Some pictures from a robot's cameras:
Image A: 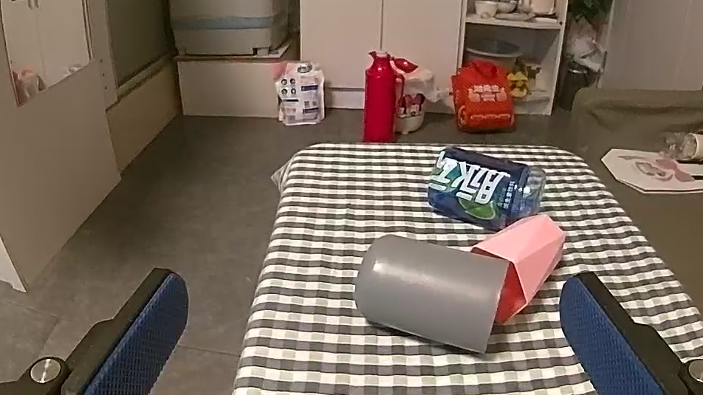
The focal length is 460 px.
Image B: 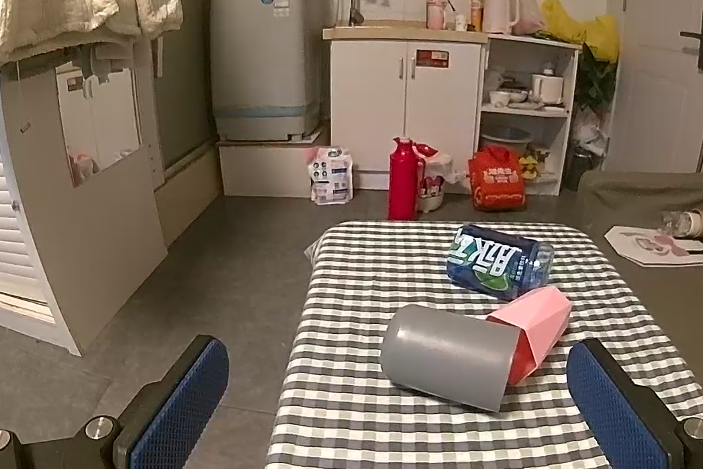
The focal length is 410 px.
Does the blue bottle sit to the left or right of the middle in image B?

Right

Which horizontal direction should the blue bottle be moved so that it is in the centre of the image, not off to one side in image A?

Left

